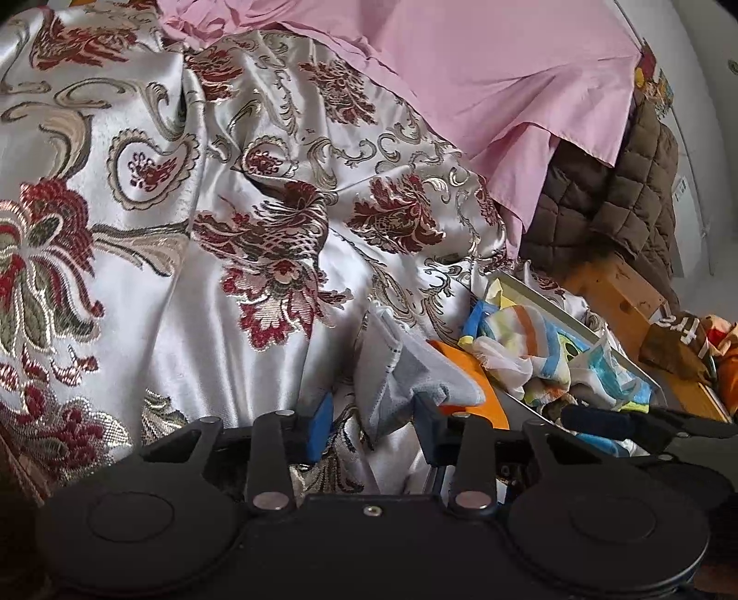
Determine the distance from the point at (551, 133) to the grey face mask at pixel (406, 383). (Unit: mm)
About 794 millimeters apart.

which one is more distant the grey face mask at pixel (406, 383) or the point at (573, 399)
The point at (573, 399) is the more distant one.

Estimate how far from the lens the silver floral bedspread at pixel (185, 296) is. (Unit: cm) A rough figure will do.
13 centimeters, roughly.

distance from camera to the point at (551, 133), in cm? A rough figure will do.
It's roughly 65 centimeters from the lens.

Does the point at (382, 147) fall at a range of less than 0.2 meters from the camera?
No.

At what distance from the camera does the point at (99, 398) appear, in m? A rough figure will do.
The point at (99, 398) sits about 0.07 meters away.

